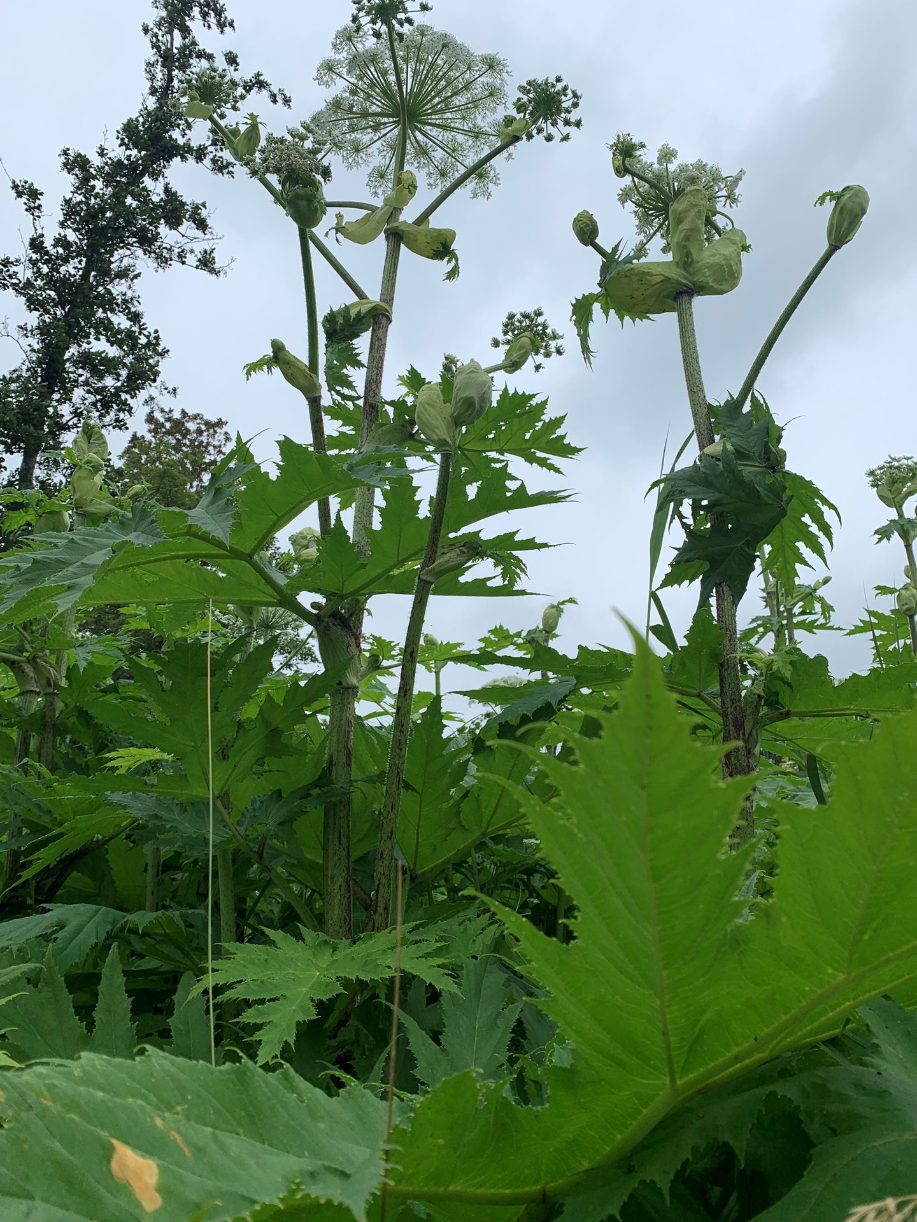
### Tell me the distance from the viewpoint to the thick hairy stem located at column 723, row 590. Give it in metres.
1.75 meters

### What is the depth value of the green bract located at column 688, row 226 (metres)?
1.95 meters

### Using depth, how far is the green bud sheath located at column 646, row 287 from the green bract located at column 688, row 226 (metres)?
0.12 meters

